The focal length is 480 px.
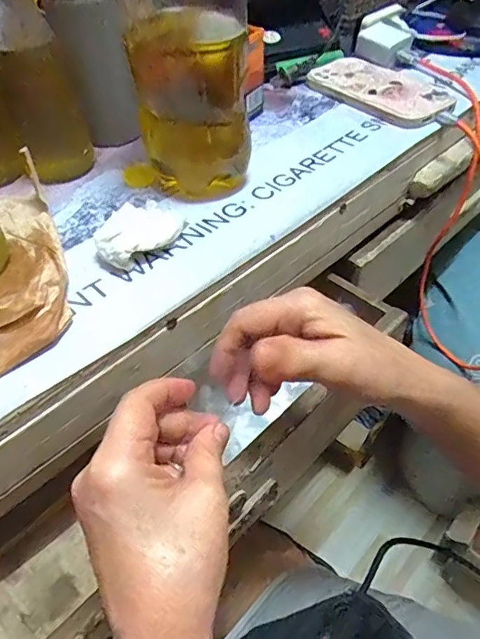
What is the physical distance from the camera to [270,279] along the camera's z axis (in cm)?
41.7

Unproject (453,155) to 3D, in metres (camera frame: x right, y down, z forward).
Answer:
(0.239, -0.183, 0.535)

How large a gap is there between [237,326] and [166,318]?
0.09m

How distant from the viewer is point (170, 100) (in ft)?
1.24

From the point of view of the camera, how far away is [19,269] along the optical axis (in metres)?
0.37

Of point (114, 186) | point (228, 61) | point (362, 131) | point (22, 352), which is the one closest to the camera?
point (22, 352)

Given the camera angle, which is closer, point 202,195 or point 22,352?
point 22,352

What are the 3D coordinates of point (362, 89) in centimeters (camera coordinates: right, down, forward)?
(14.1, -26.5, 55.1)

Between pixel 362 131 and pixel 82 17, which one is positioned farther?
pixel 362 131

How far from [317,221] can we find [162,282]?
15.5cm

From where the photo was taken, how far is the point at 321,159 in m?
0.47

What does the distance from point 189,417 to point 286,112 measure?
41.2cm

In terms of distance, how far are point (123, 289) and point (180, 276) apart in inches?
1.71

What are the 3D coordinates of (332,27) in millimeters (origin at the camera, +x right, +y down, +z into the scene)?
(117, -370, 607)

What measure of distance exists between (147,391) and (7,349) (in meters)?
0.12

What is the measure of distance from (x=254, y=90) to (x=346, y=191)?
179 millimetres

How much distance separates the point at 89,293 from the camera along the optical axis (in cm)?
35.3

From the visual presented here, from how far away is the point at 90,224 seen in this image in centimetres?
41.1

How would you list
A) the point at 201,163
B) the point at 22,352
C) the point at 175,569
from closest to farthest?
the point at 175,569
the point at 22,352
the point at 201,163

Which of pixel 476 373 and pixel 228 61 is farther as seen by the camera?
pixel 476 373

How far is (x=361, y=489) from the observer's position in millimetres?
1007

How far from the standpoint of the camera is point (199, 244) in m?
0.39

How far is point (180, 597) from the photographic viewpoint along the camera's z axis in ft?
0.63
